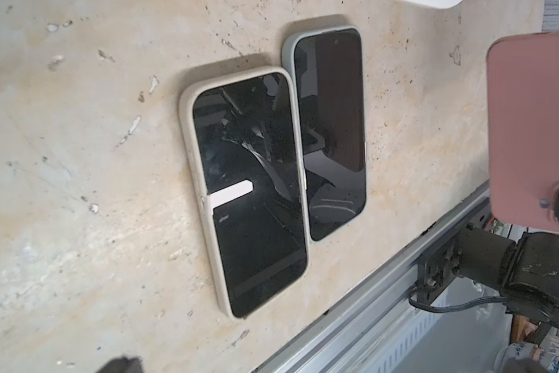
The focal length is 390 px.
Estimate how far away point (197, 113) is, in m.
0.207
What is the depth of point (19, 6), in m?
0.154
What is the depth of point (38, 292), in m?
0.177
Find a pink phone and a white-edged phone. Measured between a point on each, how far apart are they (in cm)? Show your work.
Pink phone: pixel (540, 68), depth ≈ 27.6 cm
White-edged phone: pixel (237, 111), depth ≈ 22.4 cm
Gap in the image plane ≈ 20.9 cm
Depth gap = 27.6 − 22.4 = 5.2 cm
Total distance = √(gap in the image plane² + depth gap²) = √(20.9² + 5.2²) = 21.5 cm
